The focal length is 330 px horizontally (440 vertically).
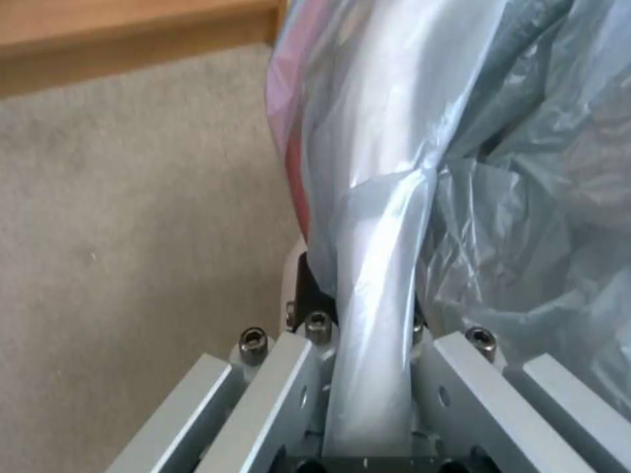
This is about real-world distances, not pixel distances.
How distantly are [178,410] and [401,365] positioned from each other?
5.9 centimetres

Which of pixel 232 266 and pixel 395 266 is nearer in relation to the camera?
pixel 395 266

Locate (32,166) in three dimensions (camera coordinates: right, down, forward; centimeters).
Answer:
(-32.8, -6.1, 37.8)

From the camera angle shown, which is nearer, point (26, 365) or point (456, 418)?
point (456, 418)

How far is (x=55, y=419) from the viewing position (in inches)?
12.64

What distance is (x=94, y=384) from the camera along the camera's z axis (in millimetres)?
335

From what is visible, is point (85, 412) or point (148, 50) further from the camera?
point (148, 50)

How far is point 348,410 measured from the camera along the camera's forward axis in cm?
9.2

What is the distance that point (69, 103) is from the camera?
0.404 meters

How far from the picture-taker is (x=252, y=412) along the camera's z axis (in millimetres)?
74

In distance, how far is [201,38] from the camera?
43.6cm

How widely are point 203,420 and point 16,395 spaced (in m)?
0.369

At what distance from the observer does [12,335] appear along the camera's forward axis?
1.093 feet

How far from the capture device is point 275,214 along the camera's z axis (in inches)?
16.62

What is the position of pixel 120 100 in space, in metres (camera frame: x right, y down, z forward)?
(-0.250, -0.131, 0.419)

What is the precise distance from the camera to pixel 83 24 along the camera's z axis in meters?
0.362

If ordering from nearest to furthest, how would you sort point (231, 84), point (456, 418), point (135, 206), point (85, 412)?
point (456, 418) < point (85, 412) < point (135, 206) < point (231, 84)

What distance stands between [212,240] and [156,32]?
0.676 ft

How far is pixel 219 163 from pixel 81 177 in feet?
0.521

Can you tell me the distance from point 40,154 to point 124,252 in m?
0.135

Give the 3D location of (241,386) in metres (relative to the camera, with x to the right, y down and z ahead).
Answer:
(-0.021, 0.032, 0.093)

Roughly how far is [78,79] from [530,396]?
513mm

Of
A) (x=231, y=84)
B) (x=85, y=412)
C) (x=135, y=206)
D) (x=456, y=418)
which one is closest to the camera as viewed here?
(x=456, y=418)
